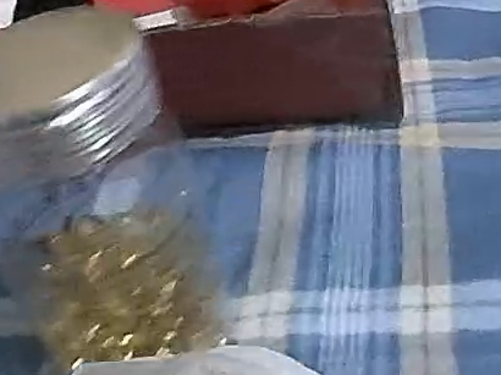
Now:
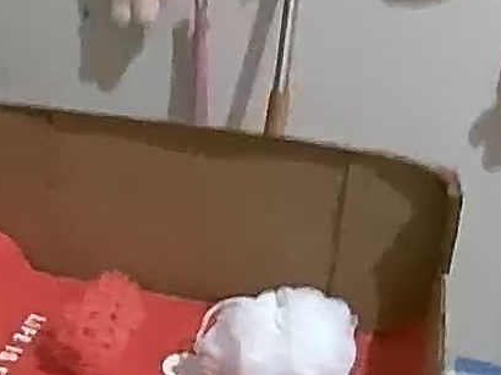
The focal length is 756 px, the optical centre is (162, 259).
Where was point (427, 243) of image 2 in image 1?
out of view
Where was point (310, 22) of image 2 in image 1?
out of view
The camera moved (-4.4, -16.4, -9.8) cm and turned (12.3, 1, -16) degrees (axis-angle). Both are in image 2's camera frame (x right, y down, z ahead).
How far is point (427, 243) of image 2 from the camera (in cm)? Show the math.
In image 1: out of view, so can't triangulate
Depth ≈ 48.1 cm
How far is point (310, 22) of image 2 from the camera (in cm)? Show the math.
In image 1: out of view, so can't triangulate
Depth ≈ 126.7 cm
